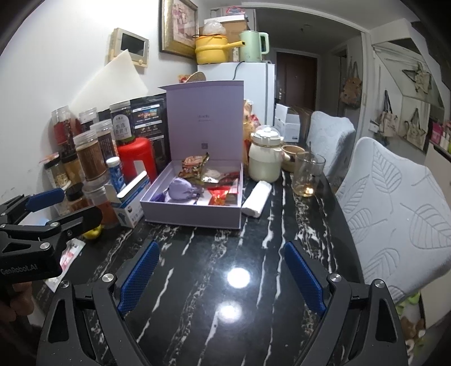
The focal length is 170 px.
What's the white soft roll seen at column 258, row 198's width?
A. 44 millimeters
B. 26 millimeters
A.
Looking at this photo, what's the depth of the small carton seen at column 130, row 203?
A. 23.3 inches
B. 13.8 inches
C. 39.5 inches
B.
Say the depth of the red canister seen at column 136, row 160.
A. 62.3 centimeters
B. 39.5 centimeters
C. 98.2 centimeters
B.
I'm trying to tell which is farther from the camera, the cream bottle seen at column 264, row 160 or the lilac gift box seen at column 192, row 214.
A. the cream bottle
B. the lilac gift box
A.
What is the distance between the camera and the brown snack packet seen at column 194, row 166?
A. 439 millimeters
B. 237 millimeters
A.
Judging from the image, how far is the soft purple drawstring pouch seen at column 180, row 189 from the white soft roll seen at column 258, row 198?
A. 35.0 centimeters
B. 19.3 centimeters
B.
